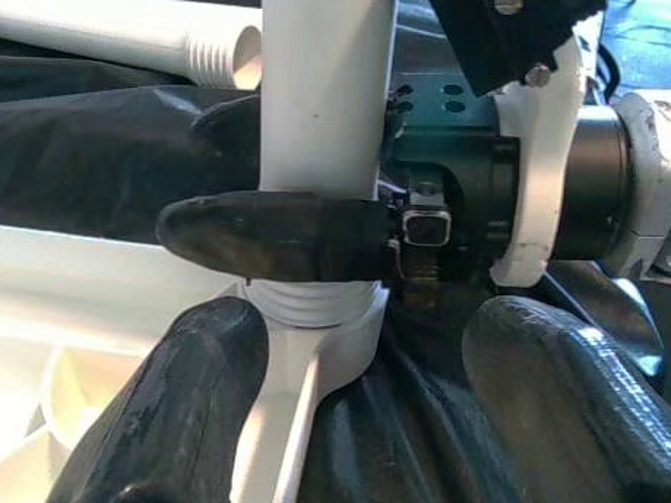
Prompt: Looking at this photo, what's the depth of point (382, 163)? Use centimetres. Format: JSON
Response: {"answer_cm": 18.1}

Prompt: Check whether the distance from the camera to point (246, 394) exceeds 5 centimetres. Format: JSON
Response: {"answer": true}

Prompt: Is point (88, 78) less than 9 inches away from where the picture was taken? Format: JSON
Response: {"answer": false}

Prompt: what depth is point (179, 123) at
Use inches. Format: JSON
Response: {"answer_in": 11.3}

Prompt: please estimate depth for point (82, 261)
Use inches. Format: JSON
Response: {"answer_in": 8.5}

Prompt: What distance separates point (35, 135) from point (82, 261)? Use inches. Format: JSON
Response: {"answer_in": 4.1}

